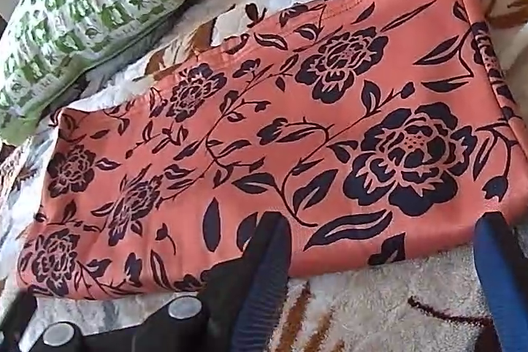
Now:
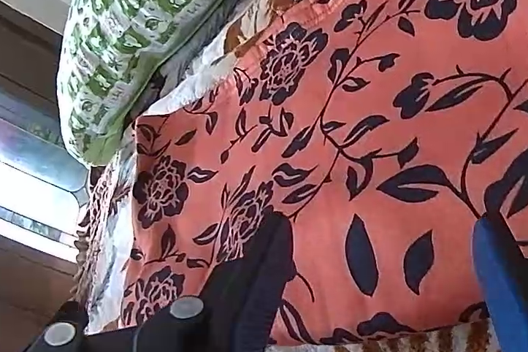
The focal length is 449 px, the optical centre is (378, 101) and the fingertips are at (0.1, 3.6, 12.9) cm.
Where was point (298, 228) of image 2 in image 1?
[175, 207]
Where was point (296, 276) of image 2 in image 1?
[167, 237]
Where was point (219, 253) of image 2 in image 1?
[111, 223]
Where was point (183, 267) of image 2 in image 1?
[80, 230]
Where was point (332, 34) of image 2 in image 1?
[230, 79]
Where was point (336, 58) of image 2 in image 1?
[228, 97]
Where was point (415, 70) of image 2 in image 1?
[277, 115]
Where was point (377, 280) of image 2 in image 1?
[219, 242]
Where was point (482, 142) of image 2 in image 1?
[301, 163]
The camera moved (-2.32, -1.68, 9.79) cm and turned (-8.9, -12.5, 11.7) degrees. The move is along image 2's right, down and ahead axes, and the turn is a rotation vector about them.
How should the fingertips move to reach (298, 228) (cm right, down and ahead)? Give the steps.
In image 1: (175, 207)
Lens distortion: too large to triangulate
Depth: about 21.2 cm
Right of the camera: about -3.9 cm
Down from the camera: about 6.2 cm
From the fingertips = (right, down, depth) - fingertips = (-3.9, 6.2, 21.2) - (0.1, 3.6, 12.9) = (-4.0, 2.6, 8.3) cm
Would closing now pinch that exact spot? no
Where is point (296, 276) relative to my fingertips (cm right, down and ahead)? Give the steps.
In image 1: (167, 237)
Lens distortion: too large to triangulate
Depth: about 20.2 cm
Right of the camera: about -3.9 cm
Down from the camera: about 8.4 cm
From the fingertips = (right, down, depth) - fingertips = (-3.9, 8.4, 20.2) - (0.1, 3.6, 12.9) = (-4.0, 4.8, 7.3) cm
Would closing now pinch that exact spot? no
